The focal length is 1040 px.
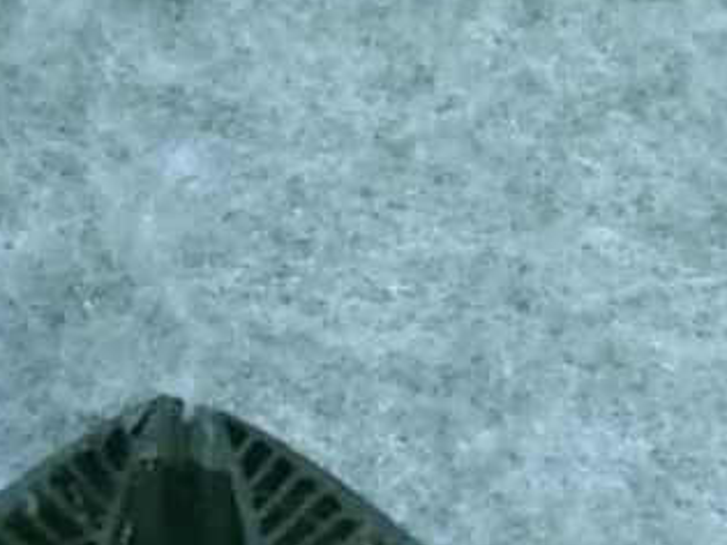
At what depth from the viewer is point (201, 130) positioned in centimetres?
15.7

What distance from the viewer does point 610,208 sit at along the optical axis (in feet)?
0.562

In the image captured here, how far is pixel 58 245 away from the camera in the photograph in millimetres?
148

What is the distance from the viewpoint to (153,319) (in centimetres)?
14.9

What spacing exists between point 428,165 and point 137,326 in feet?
0.172

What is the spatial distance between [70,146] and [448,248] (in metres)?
0.060

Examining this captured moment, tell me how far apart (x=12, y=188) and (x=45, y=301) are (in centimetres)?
1.8

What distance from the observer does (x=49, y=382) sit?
0.471 feet

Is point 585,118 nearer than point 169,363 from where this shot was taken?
No

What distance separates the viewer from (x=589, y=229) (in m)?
0.170

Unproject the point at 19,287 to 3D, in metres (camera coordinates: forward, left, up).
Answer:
(0.146, 0.049, -0.002)

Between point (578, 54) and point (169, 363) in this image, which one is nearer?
point (169, 363)

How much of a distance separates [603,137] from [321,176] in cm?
4.8

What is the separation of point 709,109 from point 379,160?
58mm

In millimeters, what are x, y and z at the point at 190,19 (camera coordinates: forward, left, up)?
(161, 27, 40)

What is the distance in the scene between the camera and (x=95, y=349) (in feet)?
0.479

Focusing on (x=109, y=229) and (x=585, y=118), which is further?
(x=585, y=118)

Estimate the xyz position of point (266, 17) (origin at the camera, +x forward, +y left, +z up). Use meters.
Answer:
(0.165, 0.015, 0.041)

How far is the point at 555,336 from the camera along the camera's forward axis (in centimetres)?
16.4

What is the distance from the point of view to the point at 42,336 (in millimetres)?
145

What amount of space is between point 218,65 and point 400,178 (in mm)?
34
